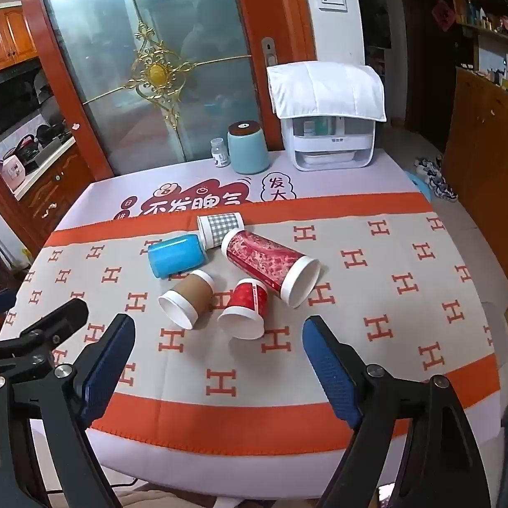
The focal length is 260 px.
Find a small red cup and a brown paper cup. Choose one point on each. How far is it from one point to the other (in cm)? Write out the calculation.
Small red cup: pixel (240, 320), depth ~ 37.8 cm
Brown paper cup: pixel (183, 303), depth ~ 39.8 cm
Difference across the image ~ 9.3 cm
Depth difference = 39.8 - 37.8 = 2.0 cm
Distance = sqrt(difference across the image**2 + depth difference**2) = sqrt(9.3**2 + 2.0**2) = 9.5 cm
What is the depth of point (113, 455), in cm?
29.3
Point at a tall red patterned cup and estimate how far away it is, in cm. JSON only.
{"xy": [291, 273], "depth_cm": 37.1}
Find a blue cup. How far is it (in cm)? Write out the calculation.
Position in the image: (171, 256)
Opposite edges: (149, 264), (201, 247)
Span in pixels = sqrt((201 - 149)**2 + (264 - 247)**2) = 55 px
True span ~ 10.7 cm
Depth = focal length * true span / span in pixels = 260 * 10.7 / 55 = 50.6 cm
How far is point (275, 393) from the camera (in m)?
0.330
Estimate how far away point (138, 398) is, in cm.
36.2
